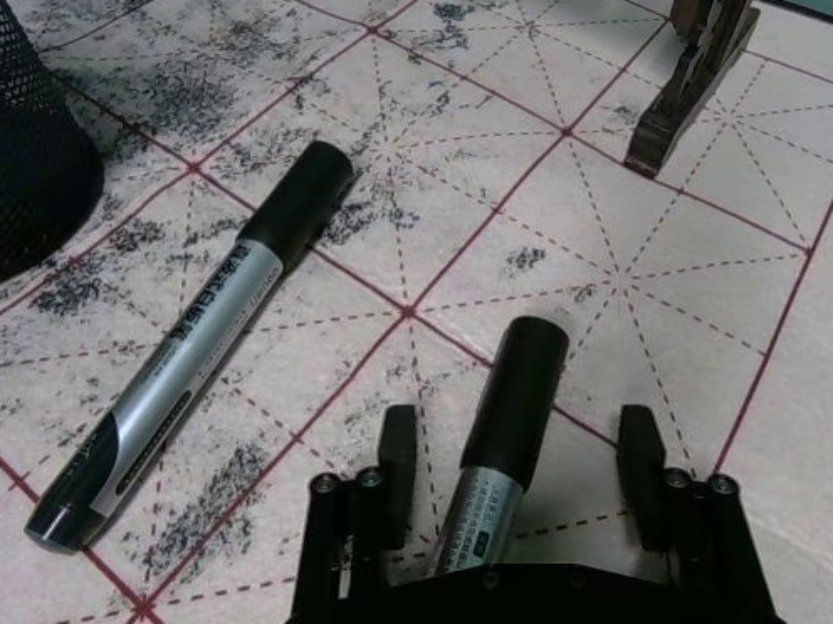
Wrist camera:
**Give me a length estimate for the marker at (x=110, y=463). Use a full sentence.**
A ruler laid along the marker at (x=110, y=463) would read about 5.3 inches.

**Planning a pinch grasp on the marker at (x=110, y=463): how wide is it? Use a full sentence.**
The marker at (x=110, y=463) measures 0.6 inches across.

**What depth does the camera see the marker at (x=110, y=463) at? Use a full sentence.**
Measured from the camera, the marker at (x=110, y=463) is 6.4 inches away.

